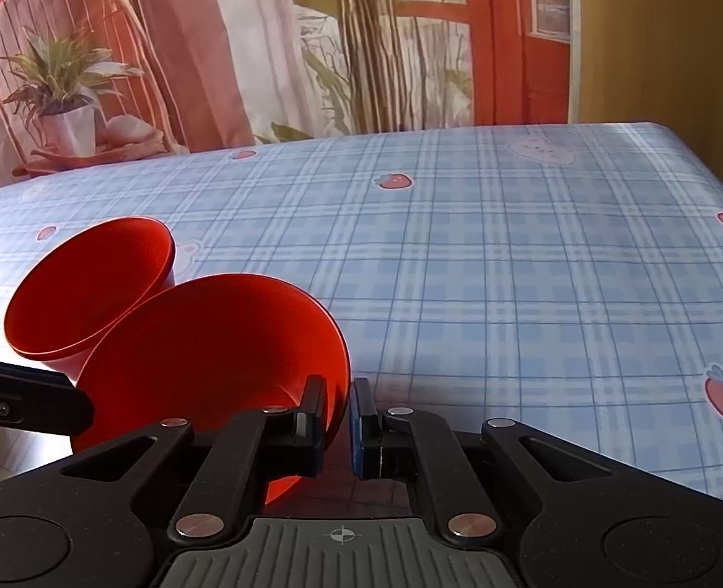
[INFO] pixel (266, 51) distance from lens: 19.6 in
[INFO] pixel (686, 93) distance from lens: 16.2 in
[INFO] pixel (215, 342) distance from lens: 7.9 in
